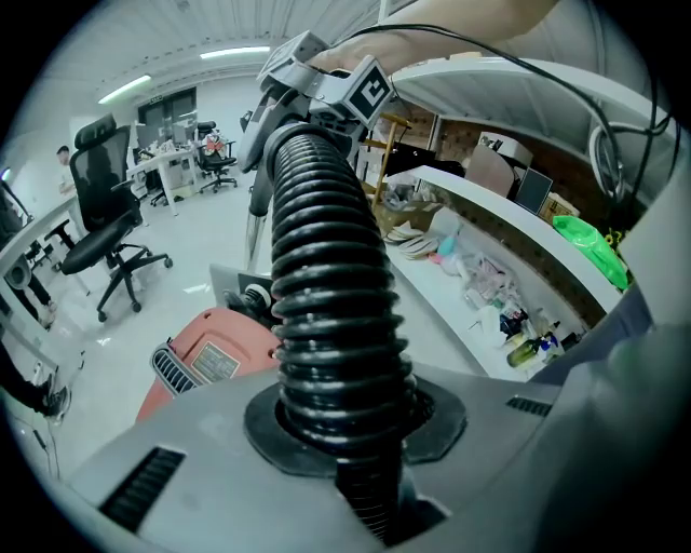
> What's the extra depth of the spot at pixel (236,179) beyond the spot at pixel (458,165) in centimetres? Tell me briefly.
Close to 207.3 cm.
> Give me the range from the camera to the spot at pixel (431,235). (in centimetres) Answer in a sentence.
That's 102.4 cm.
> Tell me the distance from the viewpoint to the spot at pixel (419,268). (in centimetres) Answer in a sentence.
It's about 75.2 cm away.
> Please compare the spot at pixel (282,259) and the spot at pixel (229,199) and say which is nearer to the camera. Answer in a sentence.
The closer one is the spot at pixel (282,259).
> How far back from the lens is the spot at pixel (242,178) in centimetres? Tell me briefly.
Somewhere near 260.9 cm.
